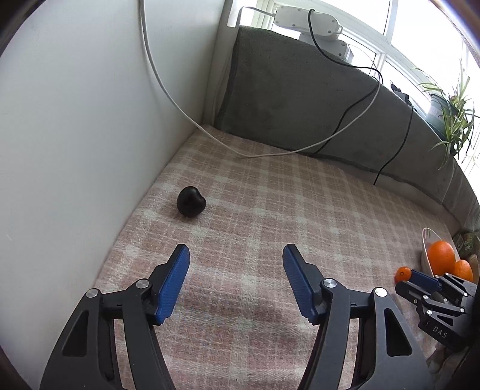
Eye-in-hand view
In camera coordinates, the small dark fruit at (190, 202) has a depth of 16.2 centimetres.
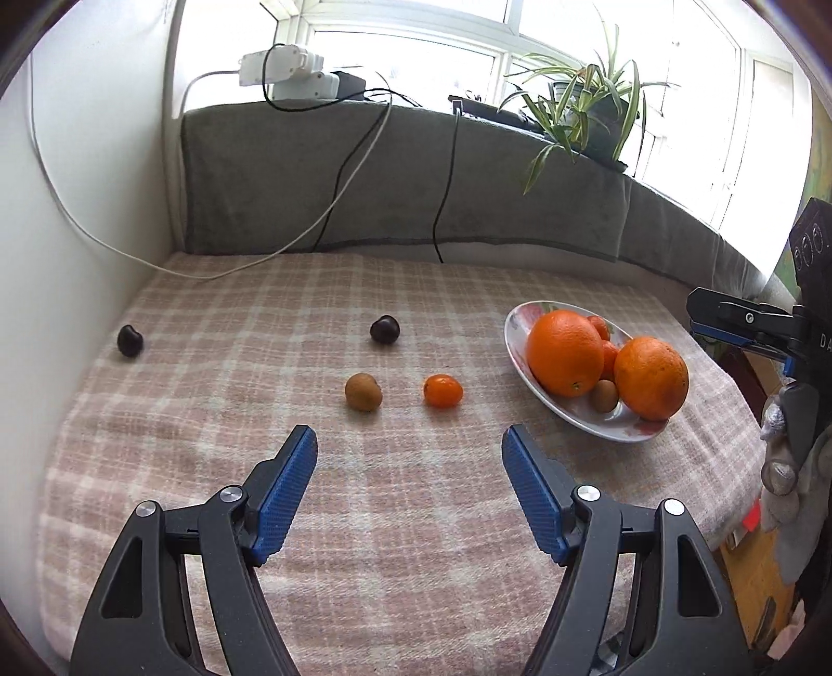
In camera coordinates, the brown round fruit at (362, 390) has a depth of 21.0 centimetres.
